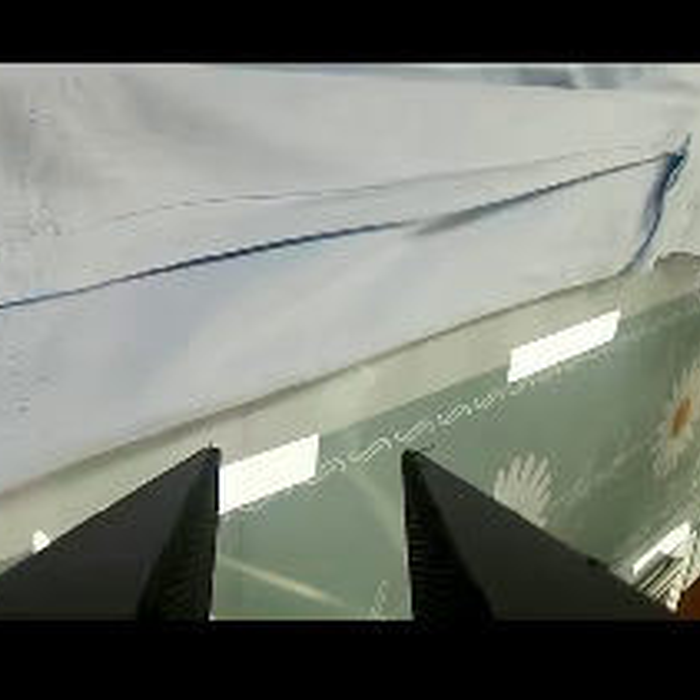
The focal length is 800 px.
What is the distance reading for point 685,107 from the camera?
55.4cm

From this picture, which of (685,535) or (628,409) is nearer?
(628,409)

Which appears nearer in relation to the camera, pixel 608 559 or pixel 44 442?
pixel 44 442

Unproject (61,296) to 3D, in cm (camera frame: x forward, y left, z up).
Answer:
(24.1, 8.8, 1.6)

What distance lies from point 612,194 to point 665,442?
323 mm

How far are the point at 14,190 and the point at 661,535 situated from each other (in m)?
0.772

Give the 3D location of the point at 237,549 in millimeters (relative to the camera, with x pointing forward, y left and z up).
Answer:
(336, 48, -85)

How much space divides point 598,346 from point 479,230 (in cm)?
20.0

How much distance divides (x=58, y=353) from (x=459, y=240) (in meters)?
0.215

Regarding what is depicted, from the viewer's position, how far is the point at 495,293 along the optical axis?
43.6 centimetres

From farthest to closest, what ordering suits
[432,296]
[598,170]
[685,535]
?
[685,535] → [598,170] → [432,296]

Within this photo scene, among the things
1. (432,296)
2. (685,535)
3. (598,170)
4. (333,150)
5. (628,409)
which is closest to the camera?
(333,150)

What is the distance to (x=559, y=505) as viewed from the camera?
1.945 feet

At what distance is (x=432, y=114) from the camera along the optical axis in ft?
1.151

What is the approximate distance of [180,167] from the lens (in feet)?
0.854

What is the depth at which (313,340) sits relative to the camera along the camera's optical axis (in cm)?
33.5

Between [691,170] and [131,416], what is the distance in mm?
486

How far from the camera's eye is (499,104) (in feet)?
1.270

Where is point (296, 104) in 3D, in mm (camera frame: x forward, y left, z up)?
(290, 19, 89)

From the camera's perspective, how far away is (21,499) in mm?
251

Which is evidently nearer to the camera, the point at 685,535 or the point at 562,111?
the point at 562,111

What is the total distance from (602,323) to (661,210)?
9.7 centimetres

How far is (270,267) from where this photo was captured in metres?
0.304
